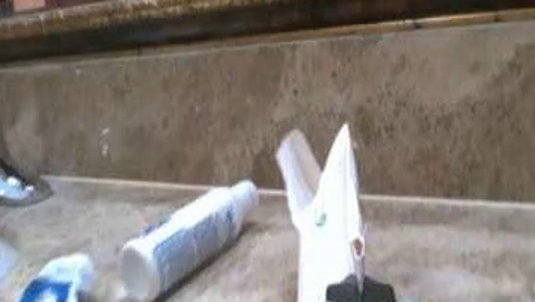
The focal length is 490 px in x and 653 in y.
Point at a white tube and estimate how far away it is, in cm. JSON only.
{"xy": [163, 255], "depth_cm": 36.7}
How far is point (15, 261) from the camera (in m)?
0.474
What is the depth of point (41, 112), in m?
0.698
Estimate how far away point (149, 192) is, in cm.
60.0
